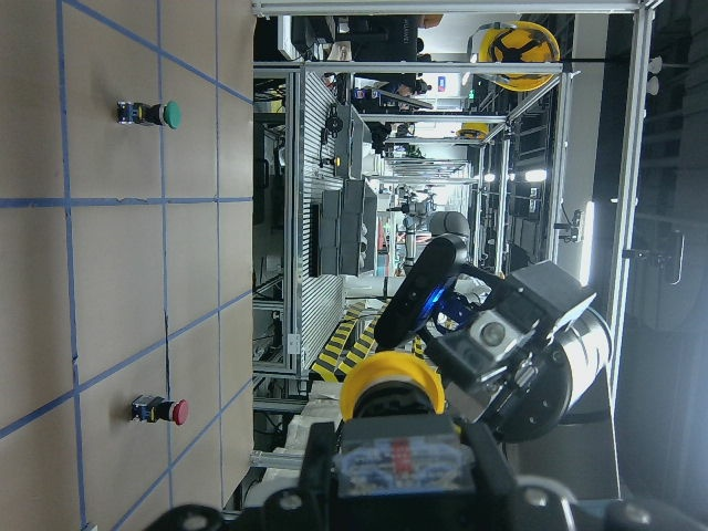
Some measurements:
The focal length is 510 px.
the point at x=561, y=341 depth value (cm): 27
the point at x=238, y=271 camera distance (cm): 124
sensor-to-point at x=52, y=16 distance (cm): 58
